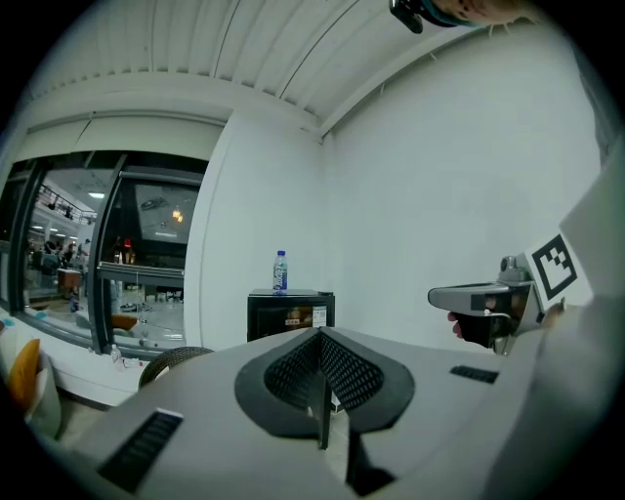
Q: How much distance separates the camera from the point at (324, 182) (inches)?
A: 54.5 in.
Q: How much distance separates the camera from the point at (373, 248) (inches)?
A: 36.9 in.
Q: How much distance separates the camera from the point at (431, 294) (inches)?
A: 6.8 in.
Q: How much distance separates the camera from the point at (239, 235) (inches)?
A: 36.6 in.
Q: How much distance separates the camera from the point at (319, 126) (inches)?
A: 53.9 in.
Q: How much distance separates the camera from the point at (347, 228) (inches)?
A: 45.3 in.
